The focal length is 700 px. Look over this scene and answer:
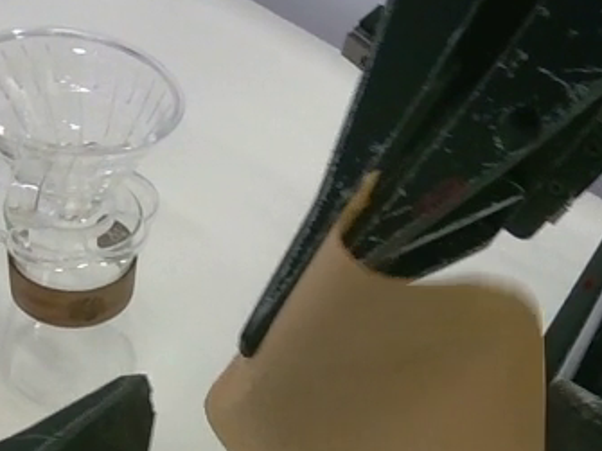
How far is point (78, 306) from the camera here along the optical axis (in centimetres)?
39.8

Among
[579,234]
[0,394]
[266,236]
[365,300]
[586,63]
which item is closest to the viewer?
[586,63]

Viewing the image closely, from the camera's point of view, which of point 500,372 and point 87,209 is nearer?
point 500,372

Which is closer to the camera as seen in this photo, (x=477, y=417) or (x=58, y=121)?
(x=477, y=417)

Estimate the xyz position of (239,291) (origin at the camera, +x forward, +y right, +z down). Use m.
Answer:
(0.568, -0.049, 0.054)

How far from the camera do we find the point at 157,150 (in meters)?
0.689

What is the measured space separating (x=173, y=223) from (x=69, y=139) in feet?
0.747

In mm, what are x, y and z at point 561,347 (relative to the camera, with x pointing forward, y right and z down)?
(608, 233, 109)

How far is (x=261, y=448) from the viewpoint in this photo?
16.2 centimetres

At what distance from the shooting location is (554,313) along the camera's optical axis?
0.642 meters

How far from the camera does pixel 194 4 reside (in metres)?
0.943

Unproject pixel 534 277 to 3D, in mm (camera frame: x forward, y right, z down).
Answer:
(677, 229, 51)

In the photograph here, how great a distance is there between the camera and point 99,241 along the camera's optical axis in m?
0.376

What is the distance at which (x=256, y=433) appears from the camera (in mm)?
162

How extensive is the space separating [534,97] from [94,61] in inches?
11.92

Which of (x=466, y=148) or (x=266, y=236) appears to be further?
(x=266, y=236)

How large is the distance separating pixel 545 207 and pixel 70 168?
21.9 centimetres

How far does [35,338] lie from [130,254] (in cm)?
12.7

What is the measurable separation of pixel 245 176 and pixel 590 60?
57.1cm

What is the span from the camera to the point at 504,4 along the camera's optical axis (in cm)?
13.5

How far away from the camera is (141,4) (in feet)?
2.970

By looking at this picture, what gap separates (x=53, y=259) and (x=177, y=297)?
185mm

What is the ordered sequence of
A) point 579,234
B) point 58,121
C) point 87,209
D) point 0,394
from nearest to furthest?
1. point 87,209
2. point 58,121
3. point 0,394
4. point 579,234
